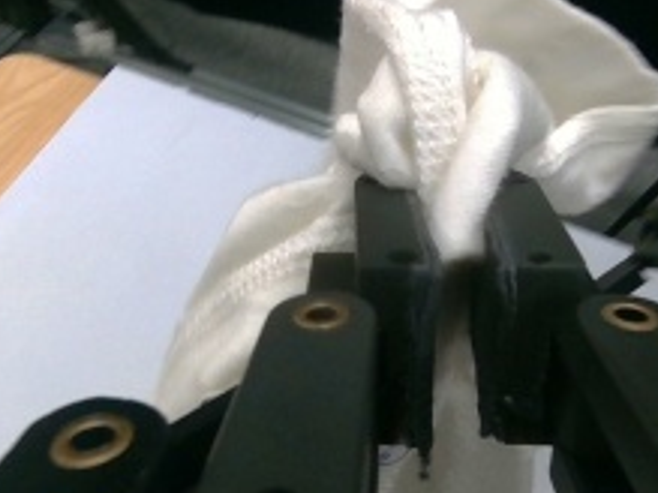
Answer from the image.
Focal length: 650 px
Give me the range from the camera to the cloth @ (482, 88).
10.5cm
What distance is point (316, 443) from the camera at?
6.0cm
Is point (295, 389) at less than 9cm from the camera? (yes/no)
yes
